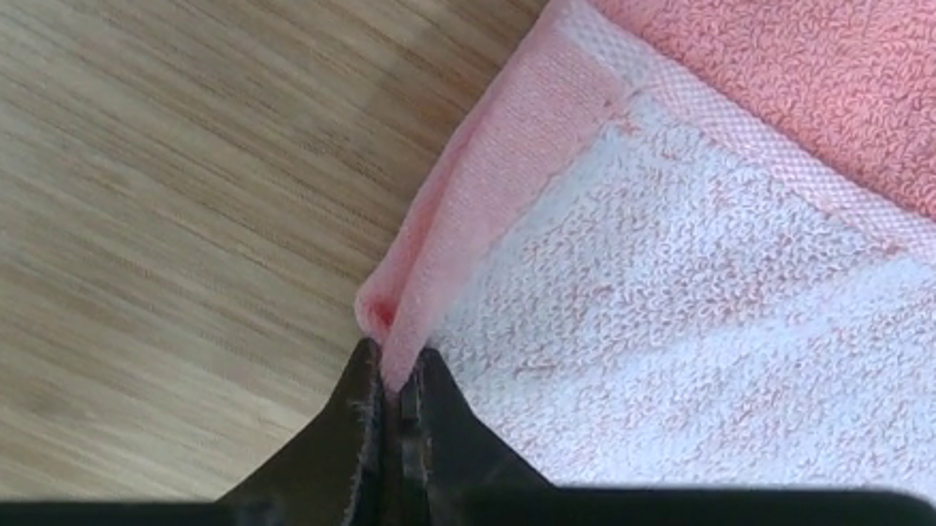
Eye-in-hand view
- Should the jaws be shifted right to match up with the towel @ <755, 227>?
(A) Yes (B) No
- (A) Yes
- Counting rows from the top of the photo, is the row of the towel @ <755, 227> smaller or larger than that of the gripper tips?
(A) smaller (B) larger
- (A) smaller
